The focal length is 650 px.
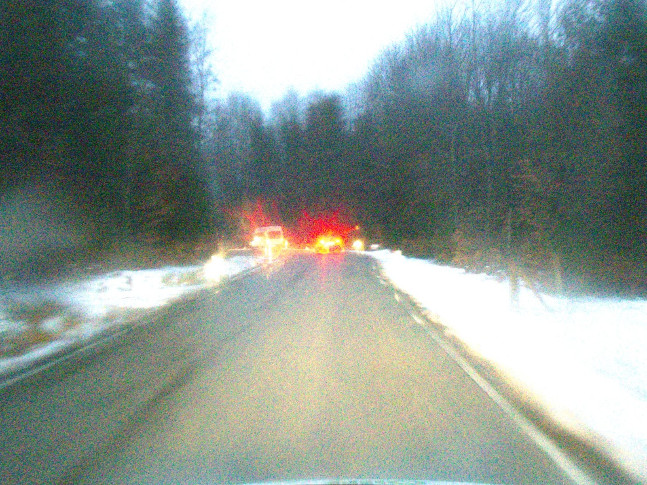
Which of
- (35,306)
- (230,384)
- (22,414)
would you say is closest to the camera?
(22,414)

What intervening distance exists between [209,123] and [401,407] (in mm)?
23547

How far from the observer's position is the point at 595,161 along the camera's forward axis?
2517 cm

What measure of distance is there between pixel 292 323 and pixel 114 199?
2186 centimetres

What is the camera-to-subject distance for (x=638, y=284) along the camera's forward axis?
22698mm

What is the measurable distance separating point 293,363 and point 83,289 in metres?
14.9

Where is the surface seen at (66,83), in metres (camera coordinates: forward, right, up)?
(33.64, -13.12, 7.75)

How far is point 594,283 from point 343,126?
4457 centimetres

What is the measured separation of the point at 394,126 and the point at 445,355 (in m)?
54.9

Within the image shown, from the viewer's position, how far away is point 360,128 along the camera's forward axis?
65.5m

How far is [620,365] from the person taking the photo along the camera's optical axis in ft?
29.1

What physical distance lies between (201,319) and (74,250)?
1395cm

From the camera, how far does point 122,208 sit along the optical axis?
32.1 meters

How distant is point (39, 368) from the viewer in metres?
8.45

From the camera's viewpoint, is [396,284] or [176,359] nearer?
[176,359]

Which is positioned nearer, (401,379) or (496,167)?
(401,379)

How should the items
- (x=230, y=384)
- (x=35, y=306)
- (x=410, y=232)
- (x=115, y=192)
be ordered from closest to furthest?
(x=230, y=384) < (x=35, y=306) < (x=115, y=192) < (x=410, y=232)

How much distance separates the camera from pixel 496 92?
2767cm

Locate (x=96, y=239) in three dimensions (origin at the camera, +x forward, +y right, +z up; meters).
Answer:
(27.36, -9.44, 0.11)

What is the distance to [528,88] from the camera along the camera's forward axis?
2724 centimetres

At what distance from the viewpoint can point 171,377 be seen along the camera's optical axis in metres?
7.31

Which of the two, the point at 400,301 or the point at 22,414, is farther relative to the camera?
the point at 400,301

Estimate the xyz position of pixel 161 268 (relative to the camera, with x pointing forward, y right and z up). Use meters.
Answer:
(27.91, -6.85, -1.05)
